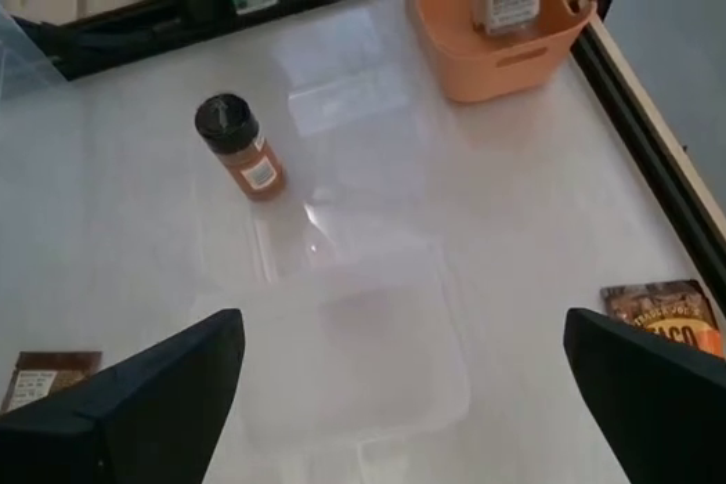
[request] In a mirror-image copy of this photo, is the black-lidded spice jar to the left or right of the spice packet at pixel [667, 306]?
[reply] Right.
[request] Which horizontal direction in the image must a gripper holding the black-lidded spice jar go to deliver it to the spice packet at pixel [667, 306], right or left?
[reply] Right.
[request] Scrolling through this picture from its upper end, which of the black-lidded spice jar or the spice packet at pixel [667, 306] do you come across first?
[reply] The black-lidded spice jar.
